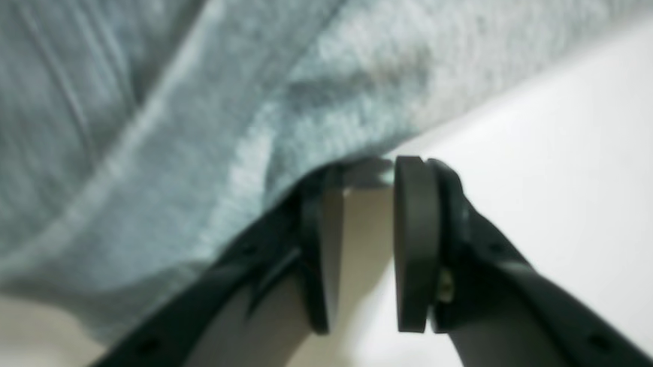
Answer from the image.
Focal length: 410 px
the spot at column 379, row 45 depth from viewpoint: 11.5 centimetres.
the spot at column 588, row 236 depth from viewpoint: 12.6 centimetres.
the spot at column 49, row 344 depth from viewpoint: 12.1 centimetres.
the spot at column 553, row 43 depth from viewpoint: 12.1 centimetres.
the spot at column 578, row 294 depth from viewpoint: 12.9 centimetres.
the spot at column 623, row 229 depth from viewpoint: 12.6 centimetres.
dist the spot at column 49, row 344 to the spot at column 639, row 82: 19.4 centimetres.
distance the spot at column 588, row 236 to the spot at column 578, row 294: 2.1 centimetres.
